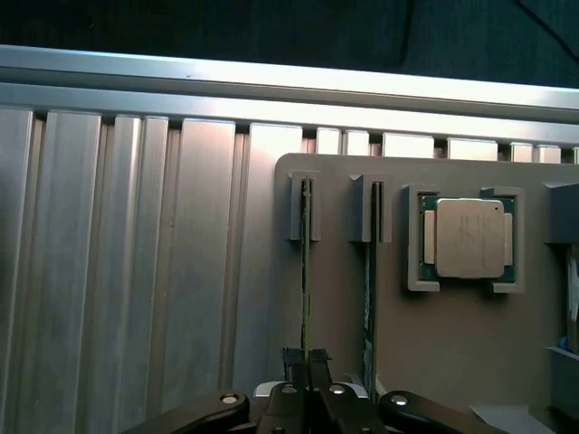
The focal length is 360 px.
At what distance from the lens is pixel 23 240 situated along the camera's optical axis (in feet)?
0.664

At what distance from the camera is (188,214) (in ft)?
0.681

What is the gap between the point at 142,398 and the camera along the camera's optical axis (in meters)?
0.201

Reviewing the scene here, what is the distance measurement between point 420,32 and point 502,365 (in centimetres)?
116.1

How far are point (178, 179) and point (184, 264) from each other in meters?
0.050

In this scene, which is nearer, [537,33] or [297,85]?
[297,85]

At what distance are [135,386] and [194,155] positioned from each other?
137mm

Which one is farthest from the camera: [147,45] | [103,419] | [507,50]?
[507,50]

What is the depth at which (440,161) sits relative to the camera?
0.207m

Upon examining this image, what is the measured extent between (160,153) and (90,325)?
10.7 cm

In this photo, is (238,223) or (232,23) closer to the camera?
(238,223)

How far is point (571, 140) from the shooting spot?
21.8cm

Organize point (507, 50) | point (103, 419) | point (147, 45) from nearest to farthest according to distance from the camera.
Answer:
point (103, 419), point (147, 45), point (507, 50)

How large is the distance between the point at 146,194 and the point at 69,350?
0.323ft

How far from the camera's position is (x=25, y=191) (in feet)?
0.670

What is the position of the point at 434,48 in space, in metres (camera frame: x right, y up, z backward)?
(0.455, 0.540, -1.101)

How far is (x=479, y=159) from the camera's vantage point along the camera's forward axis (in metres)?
0.214

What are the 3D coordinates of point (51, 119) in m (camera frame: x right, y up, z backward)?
(-0.139, 0.060, -0.207)

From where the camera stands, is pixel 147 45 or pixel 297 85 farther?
pixel 147 45

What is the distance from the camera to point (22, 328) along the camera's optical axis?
0.200m

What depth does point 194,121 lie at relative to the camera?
0.211m

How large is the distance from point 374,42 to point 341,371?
3.668 feet

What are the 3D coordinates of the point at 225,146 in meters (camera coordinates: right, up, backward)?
(-0.037, 0.044, -0.211)
